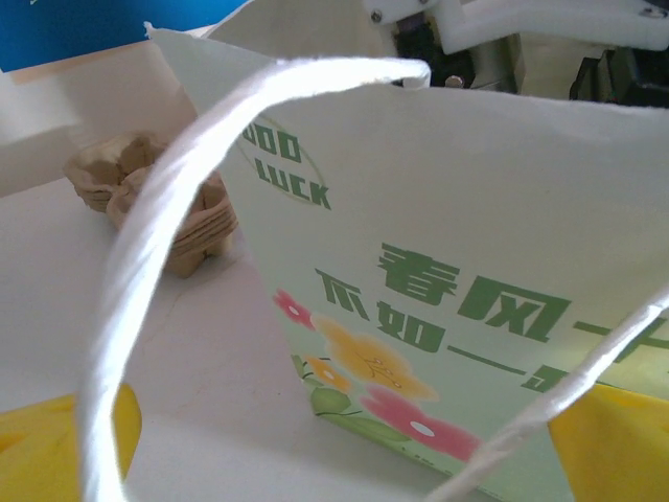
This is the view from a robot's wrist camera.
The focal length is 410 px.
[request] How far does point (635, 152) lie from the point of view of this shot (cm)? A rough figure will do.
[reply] 7 centimeters
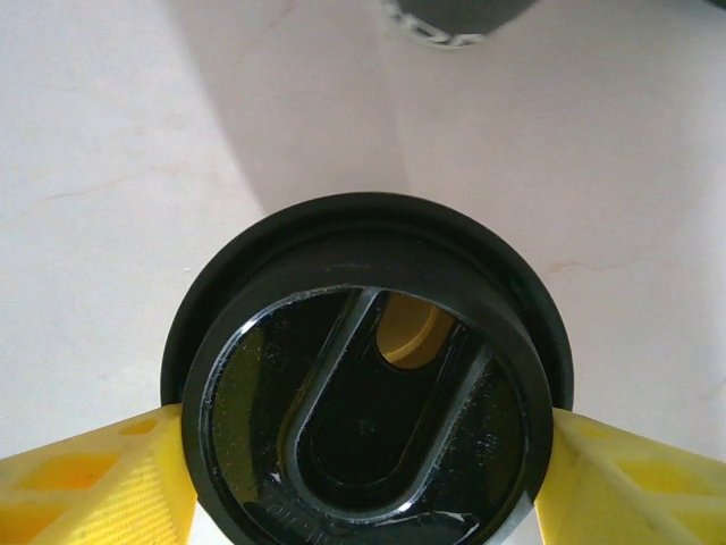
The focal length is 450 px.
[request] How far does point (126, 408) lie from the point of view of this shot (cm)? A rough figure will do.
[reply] 22 centimeters
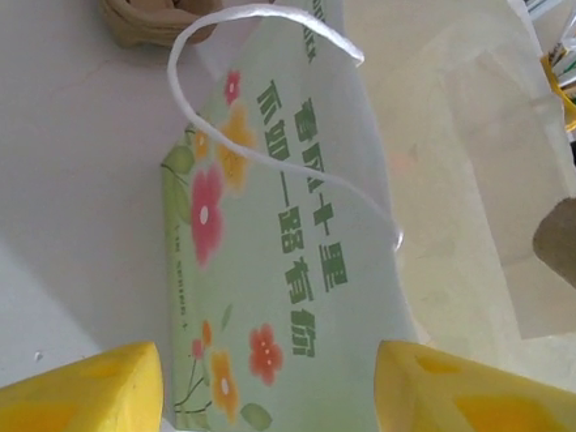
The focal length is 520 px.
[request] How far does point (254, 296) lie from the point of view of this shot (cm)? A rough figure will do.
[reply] 27 centimeters
